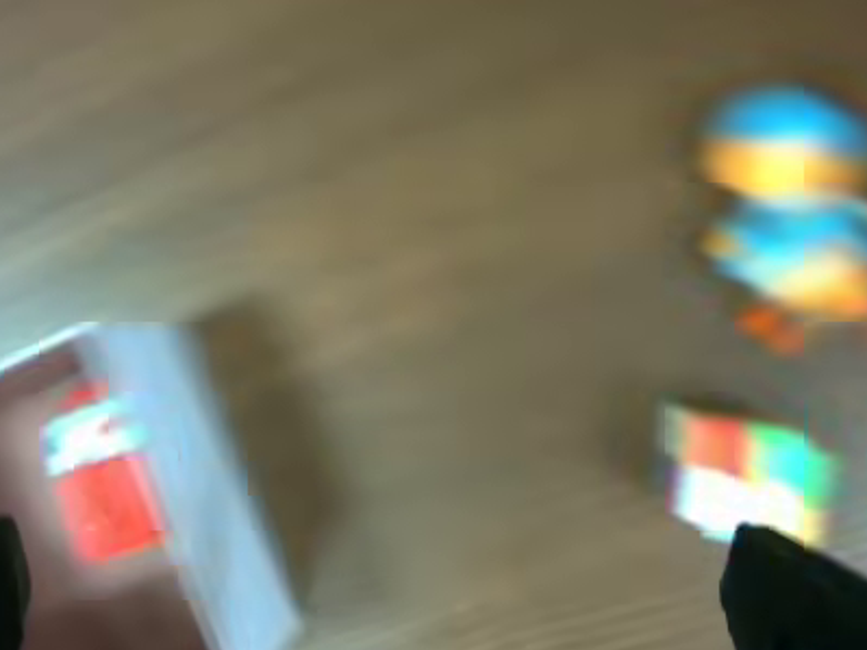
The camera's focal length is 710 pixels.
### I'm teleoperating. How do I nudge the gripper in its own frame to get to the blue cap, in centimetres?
Right 19.5 centimeters, up 0.6 centimeters and forward 28.9 centimeters.

